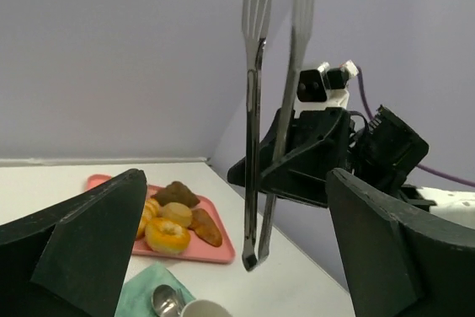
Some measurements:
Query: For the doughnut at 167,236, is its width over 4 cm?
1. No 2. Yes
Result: 2.
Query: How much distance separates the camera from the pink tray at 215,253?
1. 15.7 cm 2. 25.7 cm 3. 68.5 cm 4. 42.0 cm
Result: 3.
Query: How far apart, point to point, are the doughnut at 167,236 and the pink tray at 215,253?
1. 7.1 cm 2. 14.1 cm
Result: 2.
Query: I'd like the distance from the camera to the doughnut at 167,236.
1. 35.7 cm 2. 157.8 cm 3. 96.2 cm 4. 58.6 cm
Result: 4.
